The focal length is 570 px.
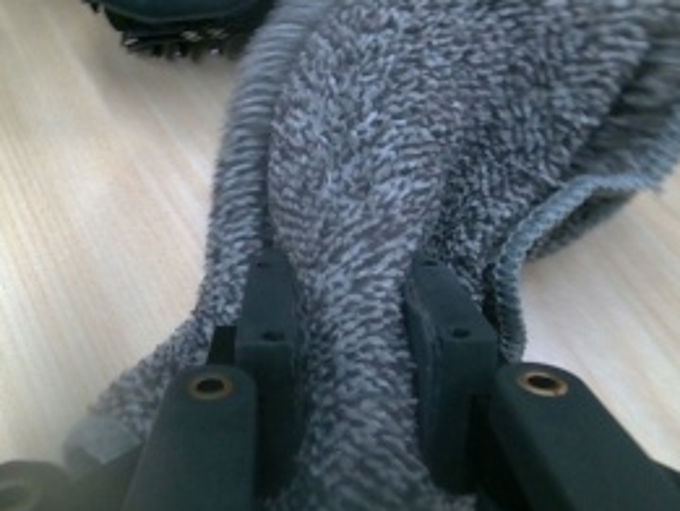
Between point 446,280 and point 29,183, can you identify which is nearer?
point 446,280

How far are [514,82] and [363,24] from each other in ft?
0.084

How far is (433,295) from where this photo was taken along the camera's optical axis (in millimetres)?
74

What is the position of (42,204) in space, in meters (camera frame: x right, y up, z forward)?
(-0.083, 0.014, 0.152)

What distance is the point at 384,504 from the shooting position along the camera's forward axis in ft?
0.212

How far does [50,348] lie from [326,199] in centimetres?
9.6

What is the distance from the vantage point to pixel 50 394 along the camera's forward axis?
0.133 m

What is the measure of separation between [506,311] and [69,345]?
105 mm

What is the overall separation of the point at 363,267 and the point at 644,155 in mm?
56

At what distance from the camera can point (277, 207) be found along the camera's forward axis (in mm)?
86

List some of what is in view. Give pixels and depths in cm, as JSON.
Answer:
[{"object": "grey fluffy cloth", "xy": [446, 147], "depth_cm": 8.7}]

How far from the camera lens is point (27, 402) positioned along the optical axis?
0.436ft

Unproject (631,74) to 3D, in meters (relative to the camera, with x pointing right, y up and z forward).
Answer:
(0.048, 0.030, 0.097)

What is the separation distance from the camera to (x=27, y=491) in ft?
0.170

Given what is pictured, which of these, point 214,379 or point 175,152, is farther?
point 175,152

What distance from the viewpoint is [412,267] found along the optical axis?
0.259ft

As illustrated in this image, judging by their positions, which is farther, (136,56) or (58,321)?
(136,56)

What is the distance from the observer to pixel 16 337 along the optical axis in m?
0.139
